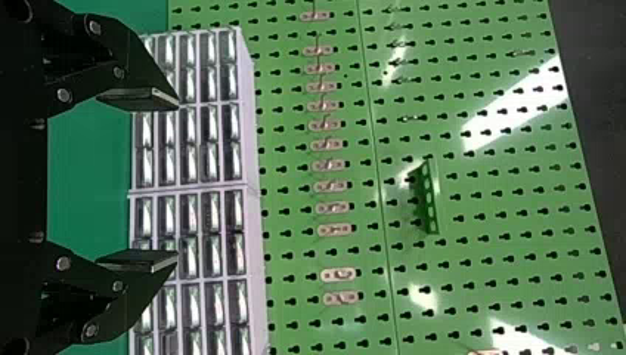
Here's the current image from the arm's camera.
[INFO] true distance the spot at (312, 132) to the spot at (393, 256): 34.2 centimetres
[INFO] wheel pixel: no wheel in view
[INFO] small green rack pixel: (430, 215)
